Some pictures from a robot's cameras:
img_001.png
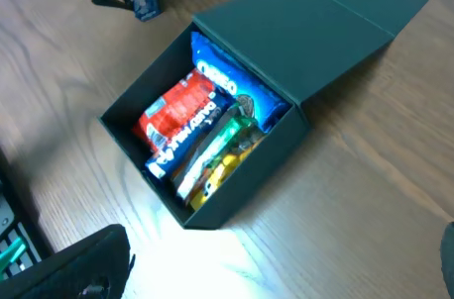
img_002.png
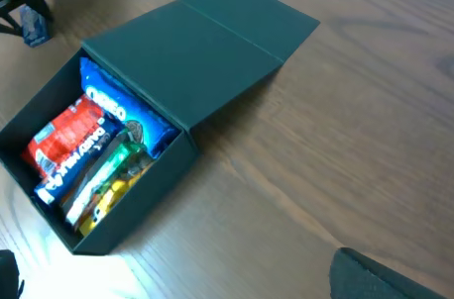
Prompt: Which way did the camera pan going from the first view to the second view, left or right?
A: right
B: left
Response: A

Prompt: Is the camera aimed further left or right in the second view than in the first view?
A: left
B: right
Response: B

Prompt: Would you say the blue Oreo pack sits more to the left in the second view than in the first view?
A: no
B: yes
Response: B

